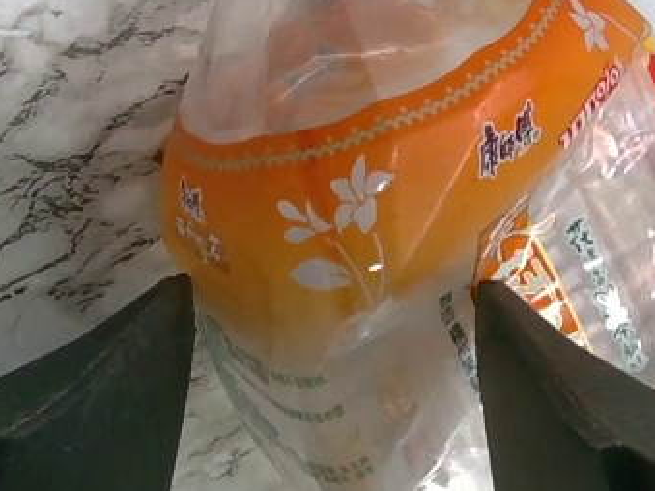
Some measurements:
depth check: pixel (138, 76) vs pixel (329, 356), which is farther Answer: pixel (138, 76)
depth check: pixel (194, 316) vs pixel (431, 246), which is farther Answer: pixel (194, 316)
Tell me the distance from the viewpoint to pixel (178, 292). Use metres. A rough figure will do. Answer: 0.14
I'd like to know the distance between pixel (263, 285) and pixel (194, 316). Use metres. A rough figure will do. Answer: 0.03
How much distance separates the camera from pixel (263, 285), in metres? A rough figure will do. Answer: 0.12
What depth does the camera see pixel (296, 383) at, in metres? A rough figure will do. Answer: 0.13
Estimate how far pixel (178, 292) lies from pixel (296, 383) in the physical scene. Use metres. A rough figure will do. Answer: 0.03
